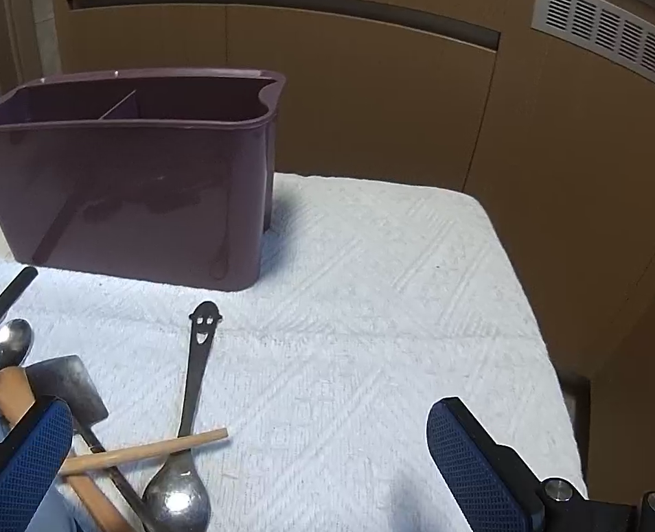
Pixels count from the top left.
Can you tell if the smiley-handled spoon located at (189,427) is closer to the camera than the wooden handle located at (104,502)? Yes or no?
no
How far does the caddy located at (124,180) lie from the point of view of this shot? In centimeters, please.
19cm
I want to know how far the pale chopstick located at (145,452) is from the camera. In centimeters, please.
15cm
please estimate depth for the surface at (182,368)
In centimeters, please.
20cm
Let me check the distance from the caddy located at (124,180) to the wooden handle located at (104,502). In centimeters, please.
16cm
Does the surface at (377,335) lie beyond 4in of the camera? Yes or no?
yes
